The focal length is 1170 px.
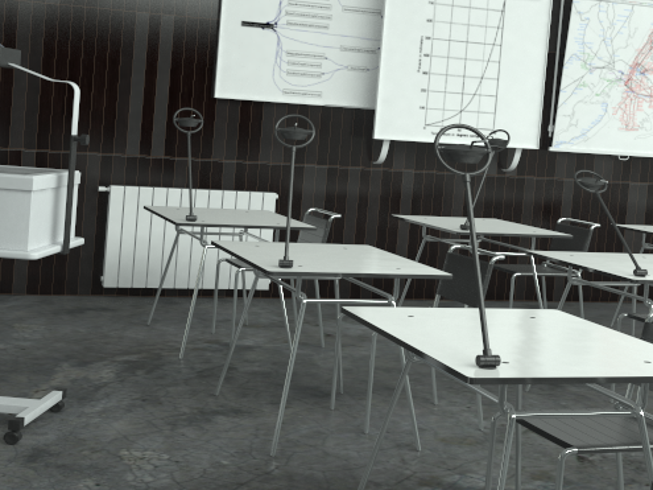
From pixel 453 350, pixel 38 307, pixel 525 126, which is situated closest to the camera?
pixel 453 350

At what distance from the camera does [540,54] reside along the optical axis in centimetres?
776

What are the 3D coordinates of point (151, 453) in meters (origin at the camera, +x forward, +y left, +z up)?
(4.09, 0.60, -0.71)

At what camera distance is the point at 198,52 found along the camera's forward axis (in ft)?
23.8

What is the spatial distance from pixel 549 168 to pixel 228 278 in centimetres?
240

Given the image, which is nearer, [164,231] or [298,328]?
[298,328]

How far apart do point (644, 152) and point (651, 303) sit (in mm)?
3869

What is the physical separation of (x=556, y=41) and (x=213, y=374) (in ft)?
13.0

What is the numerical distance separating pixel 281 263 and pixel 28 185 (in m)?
0.90

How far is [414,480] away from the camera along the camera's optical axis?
398 centimetres

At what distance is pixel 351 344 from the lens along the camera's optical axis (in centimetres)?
627

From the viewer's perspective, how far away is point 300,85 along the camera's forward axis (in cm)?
746

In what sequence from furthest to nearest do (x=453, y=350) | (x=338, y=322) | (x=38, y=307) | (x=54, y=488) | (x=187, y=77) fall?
(x=187, y=77)
(x=38, y=307)
(x=338, y=322)
(x=54, y=488)
(x=453, y=350)

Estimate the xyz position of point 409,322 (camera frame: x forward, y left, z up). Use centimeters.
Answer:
(317, -22, -21)

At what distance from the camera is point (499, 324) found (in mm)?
3241

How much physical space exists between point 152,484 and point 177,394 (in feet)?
3.87

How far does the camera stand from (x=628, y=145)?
8.23 m

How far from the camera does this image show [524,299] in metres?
8.23

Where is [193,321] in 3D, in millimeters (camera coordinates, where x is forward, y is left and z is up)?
(6633, 746, -426)

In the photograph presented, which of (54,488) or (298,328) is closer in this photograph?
(54,488)

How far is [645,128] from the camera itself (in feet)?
27.1

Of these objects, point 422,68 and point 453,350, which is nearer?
point 453,350

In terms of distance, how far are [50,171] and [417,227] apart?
3.91 meters
